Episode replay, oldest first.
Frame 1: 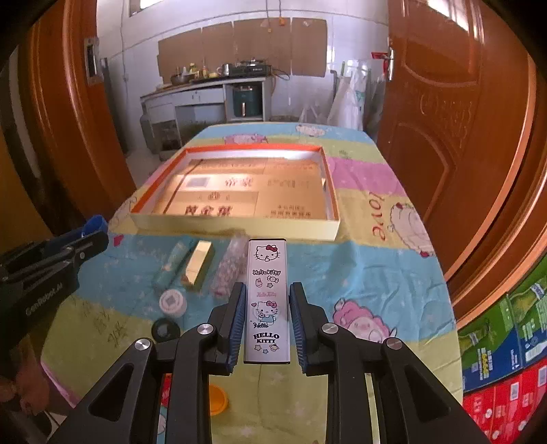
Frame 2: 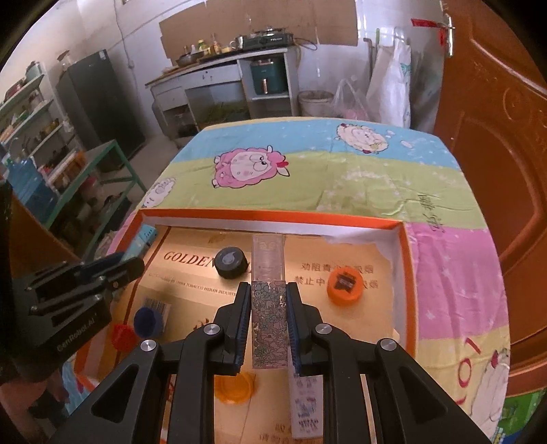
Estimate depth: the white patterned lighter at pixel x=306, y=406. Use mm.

107

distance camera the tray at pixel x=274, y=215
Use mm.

194

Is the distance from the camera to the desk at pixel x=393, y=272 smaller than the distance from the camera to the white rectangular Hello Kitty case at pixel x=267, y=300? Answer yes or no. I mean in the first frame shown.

No

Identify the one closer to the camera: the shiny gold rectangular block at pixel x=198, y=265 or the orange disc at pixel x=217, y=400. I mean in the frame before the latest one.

orange disc

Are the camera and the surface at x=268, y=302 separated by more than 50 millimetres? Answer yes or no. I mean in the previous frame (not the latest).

Yes

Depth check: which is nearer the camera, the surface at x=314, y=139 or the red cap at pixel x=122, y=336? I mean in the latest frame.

red cap at pixel x=122, y=336

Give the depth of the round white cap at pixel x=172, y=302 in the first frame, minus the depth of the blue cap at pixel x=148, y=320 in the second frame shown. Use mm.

37

